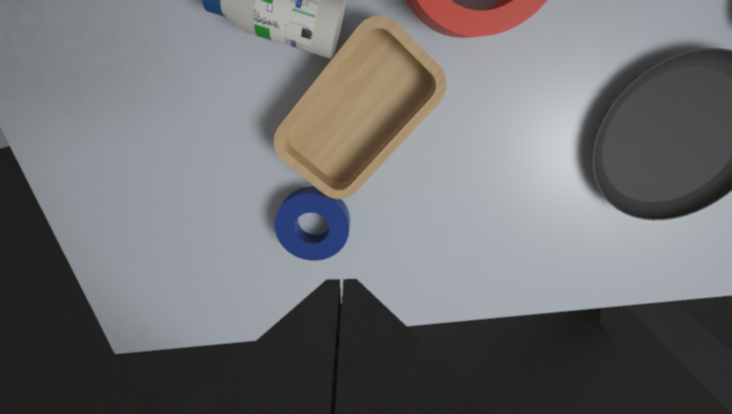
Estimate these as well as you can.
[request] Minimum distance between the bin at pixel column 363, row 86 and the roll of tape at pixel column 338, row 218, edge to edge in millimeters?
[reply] 5mm
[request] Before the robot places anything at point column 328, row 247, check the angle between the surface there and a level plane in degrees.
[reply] 0 degrees
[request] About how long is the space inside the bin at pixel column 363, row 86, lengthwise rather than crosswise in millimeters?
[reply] 123mm
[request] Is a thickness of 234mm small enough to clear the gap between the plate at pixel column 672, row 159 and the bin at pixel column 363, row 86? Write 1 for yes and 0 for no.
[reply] 0
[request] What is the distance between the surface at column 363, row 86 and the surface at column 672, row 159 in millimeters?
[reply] 283mm
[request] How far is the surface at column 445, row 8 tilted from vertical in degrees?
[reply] 90 degrees
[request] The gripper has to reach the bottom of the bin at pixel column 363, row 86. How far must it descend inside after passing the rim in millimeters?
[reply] 21mm
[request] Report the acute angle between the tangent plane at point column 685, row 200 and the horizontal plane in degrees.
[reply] 26 degrees
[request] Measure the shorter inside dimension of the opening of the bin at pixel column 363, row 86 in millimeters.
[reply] 68mm
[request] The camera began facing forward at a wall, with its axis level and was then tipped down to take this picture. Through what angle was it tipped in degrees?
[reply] 67 degrees
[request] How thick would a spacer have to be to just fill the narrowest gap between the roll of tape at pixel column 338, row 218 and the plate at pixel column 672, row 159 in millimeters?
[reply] 220mm
